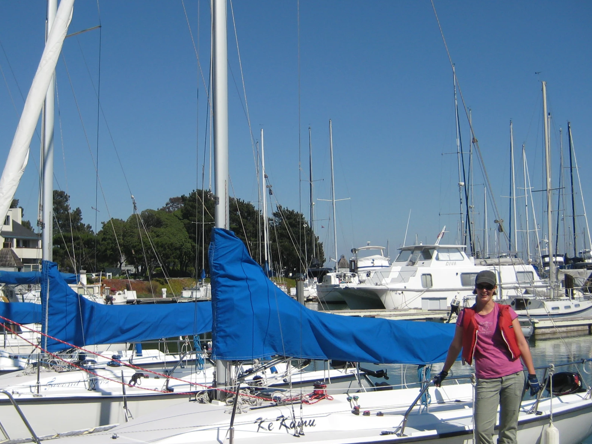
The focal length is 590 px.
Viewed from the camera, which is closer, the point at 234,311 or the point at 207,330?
the point at 234,311

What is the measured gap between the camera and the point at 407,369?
16008mm

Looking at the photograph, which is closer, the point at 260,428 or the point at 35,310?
the point at 260,428

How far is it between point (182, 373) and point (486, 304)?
6581mm

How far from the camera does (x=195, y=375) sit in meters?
10.2

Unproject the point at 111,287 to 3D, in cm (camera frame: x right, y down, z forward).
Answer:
(-1288, 458, 4024)

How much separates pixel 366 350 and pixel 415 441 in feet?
4.07

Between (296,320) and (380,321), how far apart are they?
3.75 feet

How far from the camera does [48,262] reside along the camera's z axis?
30.3 ft

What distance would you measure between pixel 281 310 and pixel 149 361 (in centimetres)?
657

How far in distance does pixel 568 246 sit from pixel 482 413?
51233 millimetres

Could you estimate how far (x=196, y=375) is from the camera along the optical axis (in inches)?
401

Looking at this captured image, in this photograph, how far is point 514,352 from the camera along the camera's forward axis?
587 cm

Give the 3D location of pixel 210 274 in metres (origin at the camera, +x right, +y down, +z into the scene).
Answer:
(-1.06, 0.65, 7.22)

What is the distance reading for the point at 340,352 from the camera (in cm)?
710

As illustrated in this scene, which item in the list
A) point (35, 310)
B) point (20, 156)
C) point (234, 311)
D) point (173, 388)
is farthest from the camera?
point (35, 310)

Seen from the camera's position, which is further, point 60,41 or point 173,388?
point 173,388

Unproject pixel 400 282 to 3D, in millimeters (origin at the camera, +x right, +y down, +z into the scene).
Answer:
(5549, 3258, 31936)

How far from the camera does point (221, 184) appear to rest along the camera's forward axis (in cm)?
722

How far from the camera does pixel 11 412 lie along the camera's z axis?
870 centimetres

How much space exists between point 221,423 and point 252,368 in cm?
275

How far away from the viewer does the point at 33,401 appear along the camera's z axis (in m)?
8.60

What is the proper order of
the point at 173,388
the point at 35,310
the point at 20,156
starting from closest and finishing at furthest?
1. the point at 20,156
2. the point at 173,388
3. the point at 35,310
